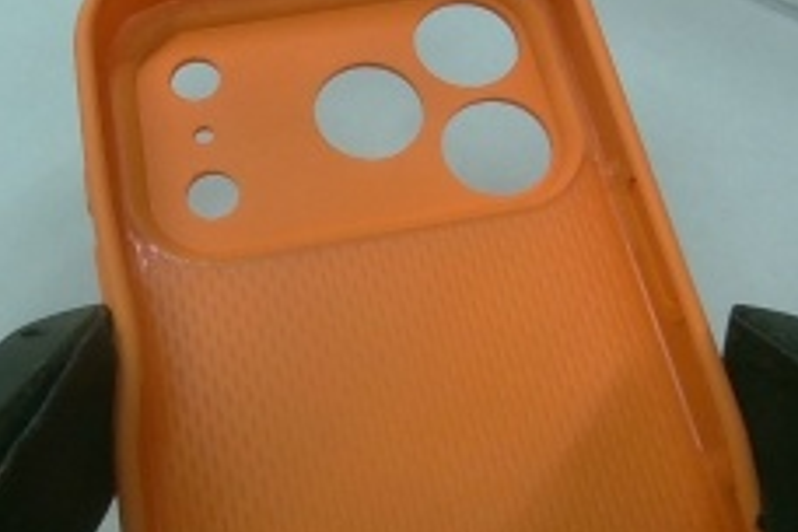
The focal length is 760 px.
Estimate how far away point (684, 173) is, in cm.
18.4
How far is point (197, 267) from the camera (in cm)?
9.9
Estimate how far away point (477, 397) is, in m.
0.09
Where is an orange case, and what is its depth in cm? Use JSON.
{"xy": [439, 484], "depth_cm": 9.0}
